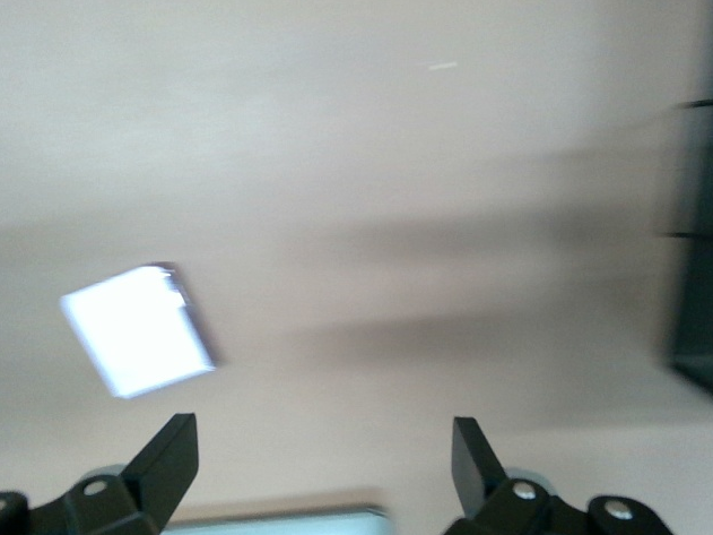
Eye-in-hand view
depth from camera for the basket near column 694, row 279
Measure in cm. approx. 31.0 centimeters
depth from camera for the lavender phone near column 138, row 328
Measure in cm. approx. 32.4 centimeters
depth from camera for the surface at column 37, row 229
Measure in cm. approx. 30.8 centimeters
